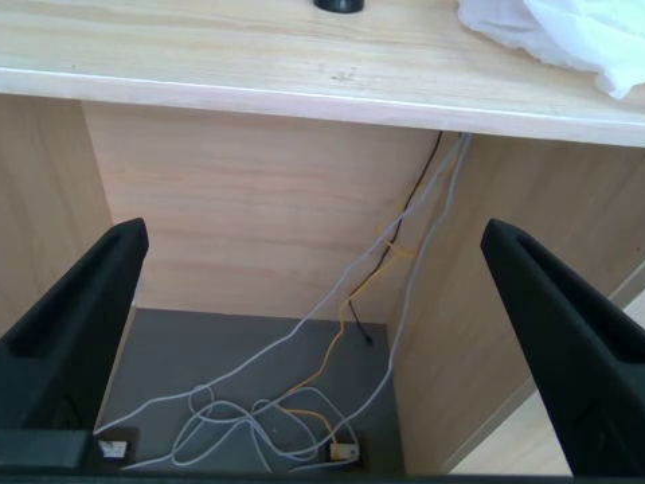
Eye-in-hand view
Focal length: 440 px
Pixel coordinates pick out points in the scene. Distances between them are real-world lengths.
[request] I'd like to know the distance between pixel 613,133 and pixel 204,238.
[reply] About 90.0 centimetres.
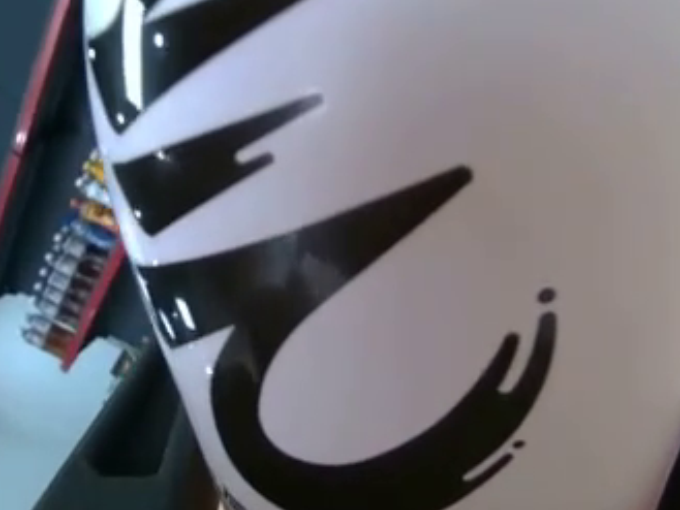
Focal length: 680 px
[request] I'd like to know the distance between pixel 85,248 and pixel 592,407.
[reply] About 220.5 centimetres.
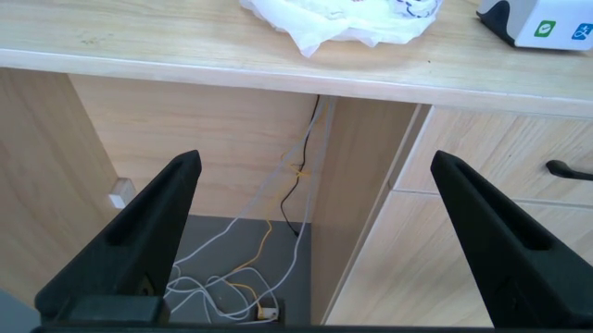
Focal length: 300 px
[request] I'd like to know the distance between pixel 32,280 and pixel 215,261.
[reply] About 52.5 centimetres.
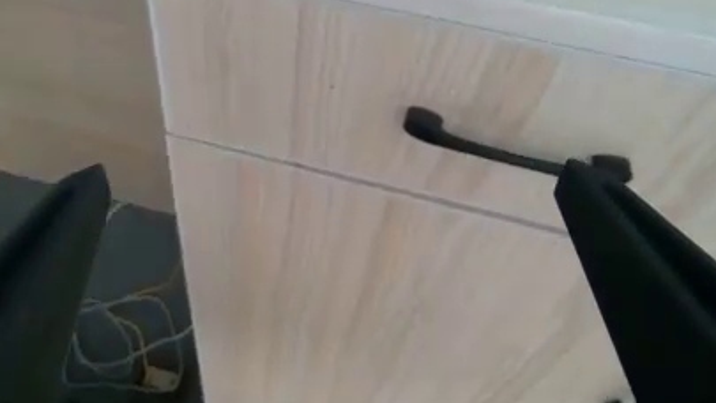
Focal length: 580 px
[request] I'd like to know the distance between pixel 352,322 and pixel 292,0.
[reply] About 37.7 centimetres.
